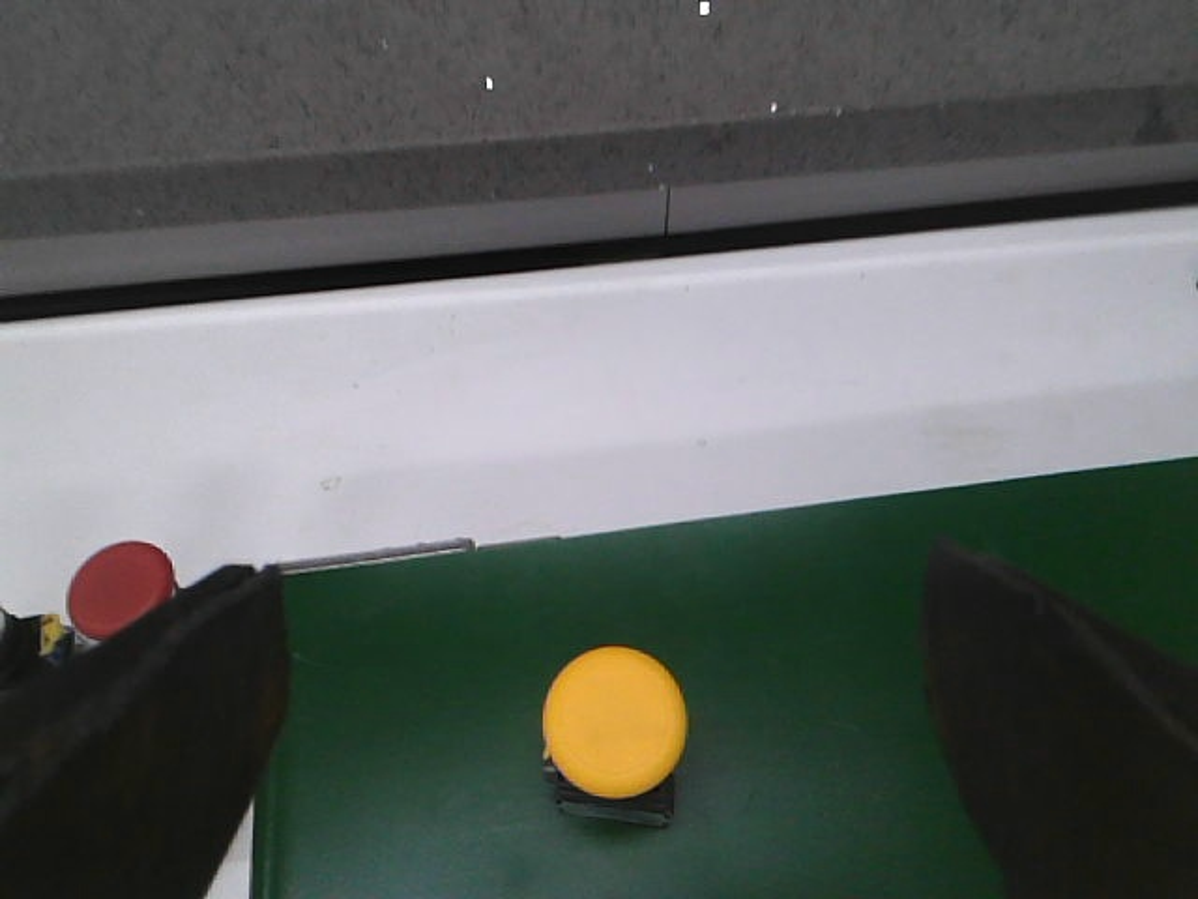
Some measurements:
Q1. Which one's further back, the red button cap at (122,587) or the yellow button at (616,720)? Answer in a sentence.
A1. I think the red button cap.

Q2. Would the yellow button at (616,720) go between two walls 2 cm apart? Reply YES or NO.
A2. NO

Q3. How far apart are the red button cap at (122,587) and the yellow button at (616,720) in real space, point to point? Tell me briefly.
A3. approx 19.7 cm

